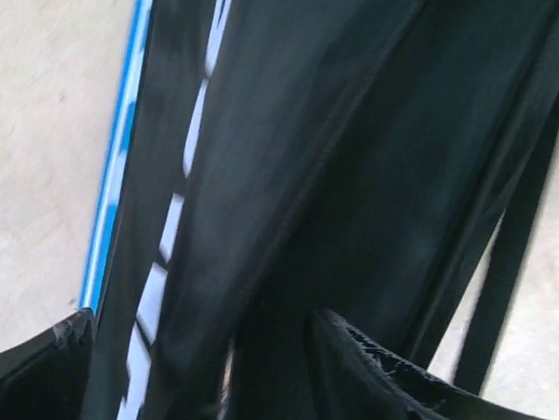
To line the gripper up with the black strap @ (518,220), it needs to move 0.169m to the right.
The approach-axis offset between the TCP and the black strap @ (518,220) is 0.103m.
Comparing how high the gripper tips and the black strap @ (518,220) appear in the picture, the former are lower.
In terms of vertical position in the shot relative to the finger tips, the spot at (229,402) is further down.
